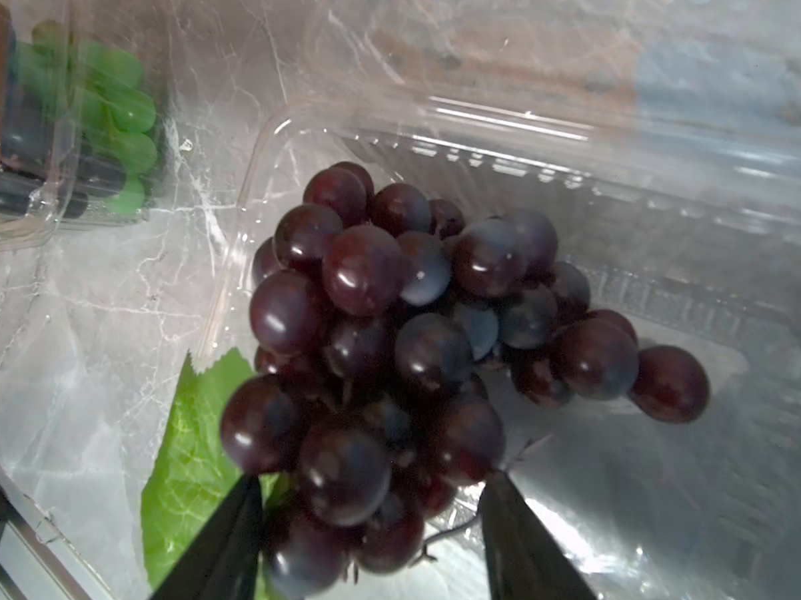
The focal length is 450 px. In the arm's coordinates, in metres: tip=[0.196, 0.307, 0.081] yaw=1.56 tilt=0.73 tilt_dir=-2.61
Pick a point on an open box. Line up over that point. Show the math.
Open box: at (785, 438)
Going straight down, the gripper lands at: (374, 496)
Offset right in the image ≈ 0.092 m
Offset up in the image ≈ 0.005 m
Image right, in the arm's axes = (cos(yaw), sin(yaw)) = (cos(1.56), sin(1.56)) = (0.011, 1.000)
Image up, in the arm's axes = (-sin(yaw), cos(yaw)) = (-1.000, 0.011)
Move = offset right · image right + offset up · image up = 0.092 · (0.011, 1.000) + 0.005 · (-1.000, 0.011) = (-0.004, 0.092) m
Goal = tip + move = (0.196, 0.307) + (-0.004, 0.092) = (0.192, 0.399) m
Length of the move = √((-0.004)² + 0.092²) = 0.092 m
Lined up to begin with (within 0.02 m)? 0.092 ≥ 0.02, so no
